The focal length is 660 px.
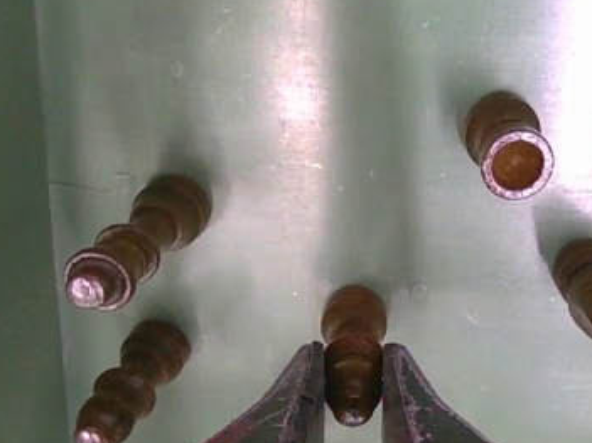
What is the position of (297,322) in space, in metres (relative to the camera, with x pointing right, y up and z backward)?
(0.001, -0.027, -0.175)

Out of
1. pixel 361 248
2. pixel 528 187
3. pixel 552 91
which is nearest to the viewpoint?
pixel 528 187

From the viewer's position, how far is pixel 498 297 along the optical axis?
162 mm

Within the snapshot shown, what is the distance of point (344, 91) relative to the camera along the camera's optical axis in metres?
0.151

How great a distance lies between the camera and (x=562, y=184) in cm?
14.9

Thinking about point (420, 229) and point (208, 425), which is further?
point (208, 425)

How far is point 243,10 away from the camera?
0.149 m

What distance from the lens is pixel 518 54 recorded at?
0.141 m

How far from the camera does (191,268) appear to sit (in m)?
0.174

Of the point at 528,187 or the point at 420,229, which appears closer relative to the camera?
the point at 528,187

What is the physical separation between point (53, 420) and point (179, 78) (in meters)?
0.102

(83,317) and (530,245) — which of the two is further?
(83,317)

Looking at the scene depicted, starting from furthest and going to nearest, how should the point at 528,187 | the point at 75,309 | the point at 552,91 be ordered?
the point at 75,309 → the point at 552,91 → the point at 528,187

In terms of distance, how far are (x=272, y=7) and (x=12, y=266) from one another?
84 mm

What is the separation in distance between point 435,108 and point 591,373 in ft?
0.268

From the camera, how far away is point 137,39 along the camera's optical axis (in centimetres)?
15.6

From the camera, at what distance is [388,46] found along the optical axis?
146mm

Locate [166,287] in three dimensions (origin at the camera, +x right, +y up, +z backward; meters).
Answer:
(-0.034, -0.017, -0.177)

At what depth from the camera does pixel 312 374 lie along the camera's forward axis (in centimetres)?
11.9

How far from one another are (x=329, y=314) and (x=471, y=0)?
0.079 m

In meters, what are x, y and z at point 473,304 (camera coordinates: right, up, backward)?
(0.045, -0.021, -0.164)

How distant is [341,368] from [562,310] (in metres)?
0.064

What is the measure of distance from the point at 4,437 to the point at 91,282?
66mm
